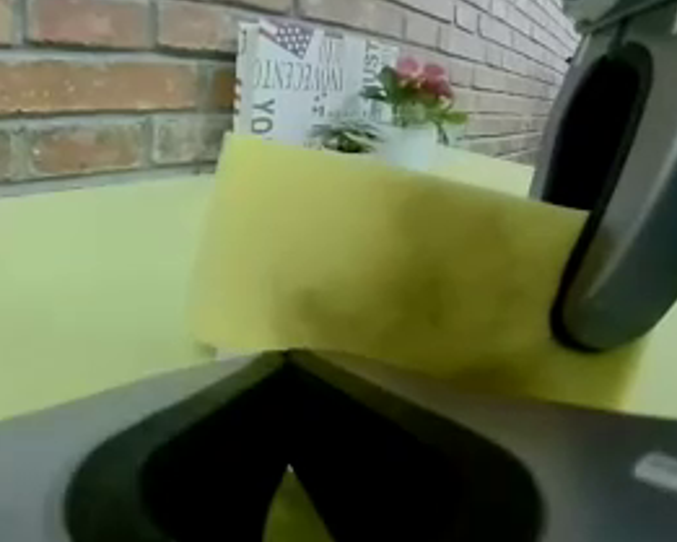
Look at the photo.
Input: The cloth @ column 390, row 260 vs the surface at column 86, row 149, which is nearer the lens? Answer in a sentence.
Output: The cloth @ column 390, row 260 is closer.
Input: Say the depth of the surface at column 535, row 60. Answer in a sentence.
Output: Its depth is about 109.9cm.
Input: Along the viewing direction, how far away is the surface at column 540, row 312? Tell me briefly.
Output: About 11.4cm from the camera.
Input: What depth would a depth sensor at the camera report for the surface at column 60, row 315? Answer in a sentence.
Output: That's 16.7cm.
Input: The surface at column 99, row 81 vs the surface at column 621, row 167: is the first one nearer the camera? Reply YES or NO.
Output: NO
